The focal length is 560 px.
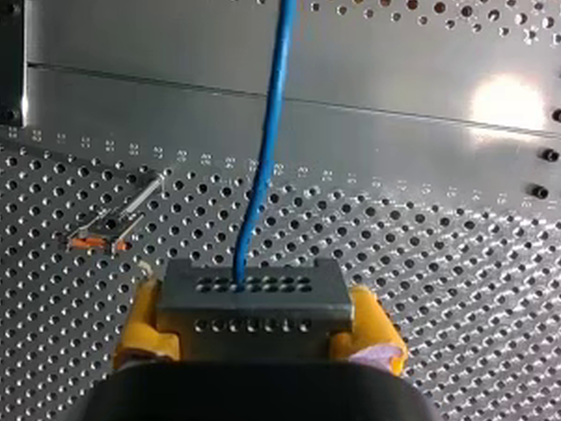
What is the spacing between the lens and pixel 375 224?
1.539 feet

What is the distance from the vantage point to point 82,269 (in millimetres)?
480

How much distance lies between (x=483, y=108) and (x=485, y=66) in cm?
3.2

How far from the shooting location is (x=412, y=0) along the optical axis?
426mm

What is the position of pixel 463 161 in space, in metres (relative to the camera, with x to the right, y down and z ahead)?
(0.144, -0.039, 0.454)

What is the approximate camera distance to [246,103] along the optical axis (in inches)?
17.43

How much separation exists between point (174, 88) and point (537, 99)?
0.913ft

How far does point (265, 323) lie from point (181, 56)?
336mm

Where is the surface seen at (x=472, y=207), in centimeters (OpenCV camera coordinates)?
(15.4, -0.2, 46.5)

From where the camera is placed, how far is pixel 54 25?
0.428 metres

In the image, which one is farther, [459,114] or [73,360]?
[73,360]

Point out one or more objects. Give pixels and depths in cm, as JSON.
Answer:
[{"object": "connector", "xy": [250, 304], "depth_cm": 14.0}]

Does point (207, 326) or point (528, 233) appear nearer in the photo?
point (207, 326)

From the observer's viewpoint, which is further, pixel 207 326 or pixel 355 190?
pixel 355 190

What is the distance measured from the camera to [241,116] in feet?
1.463

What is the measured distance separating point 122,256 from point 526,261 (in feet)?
1.113

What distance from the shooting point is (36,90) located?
1.446 ft

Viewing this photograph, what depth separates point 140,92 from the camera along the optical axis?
0.441 meters
